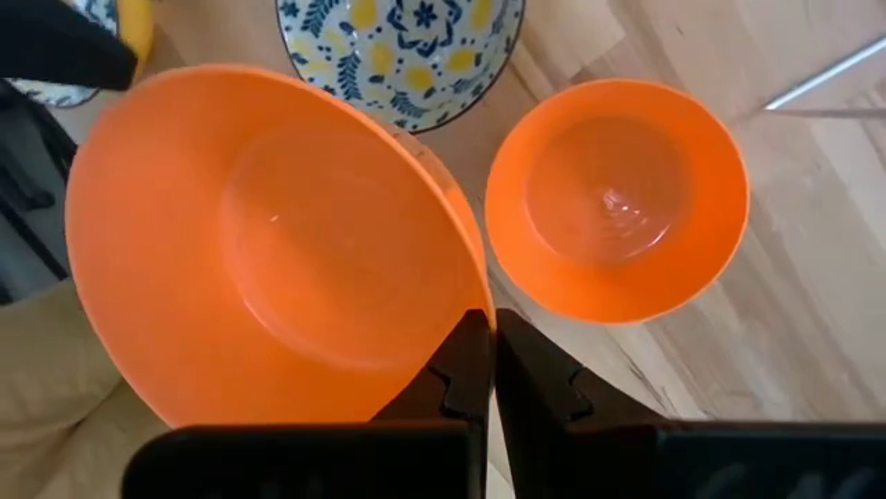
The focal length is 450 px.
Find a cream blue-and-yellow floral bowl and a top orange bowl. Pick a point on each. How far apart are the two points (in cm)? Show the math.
Cream blue-and-yellow floral bowl: at (407, 56), depth ~ 24.5 cm
Top orange bowl: at (616, 191), depth ~ 25.0 cm
Offset in the image plane ~ 13.8 cm
Depth offset = 25.0 - 24.5 = 0.5 cm
Total distance = sqrt(offset in the image plane**2 + depth offset**2) = sqrt(13.8**2 + 0.5**2) = 13.8 cm
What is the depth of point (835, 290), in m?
0.236
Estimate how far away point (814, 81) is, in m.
0.210
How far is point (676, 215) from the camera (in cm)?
24.4
